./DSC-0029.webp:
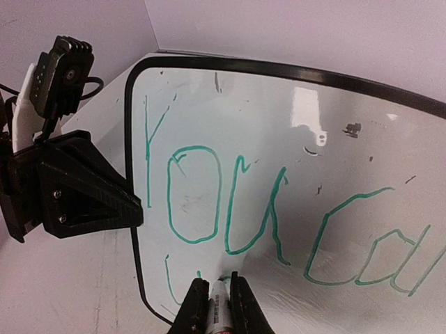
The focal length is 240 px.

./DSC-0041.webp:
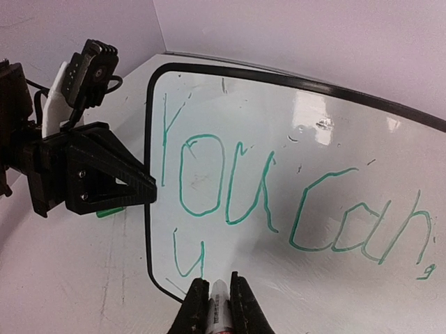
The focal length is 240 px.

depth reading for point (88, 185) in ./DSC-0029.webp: 13.6 cm
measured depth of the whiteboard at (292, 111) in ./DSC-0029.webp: 8.7 cm
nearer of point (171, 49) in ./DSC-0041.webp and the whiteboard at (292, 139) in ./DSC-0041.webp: the whiteboard at (292, 139) in ./DSC-0041.webp
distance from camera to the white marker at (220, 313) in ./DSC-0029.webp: 7.2 cm
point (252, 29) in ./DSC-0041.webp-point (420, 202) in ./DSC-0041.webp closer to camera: point (420, 202) in ./DSC-0041.webp
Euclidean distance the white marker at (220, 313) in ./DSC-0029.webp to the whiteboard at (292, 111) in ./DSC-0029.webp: 7.8 cm
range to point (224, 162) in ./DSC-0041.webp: 14.3 cm
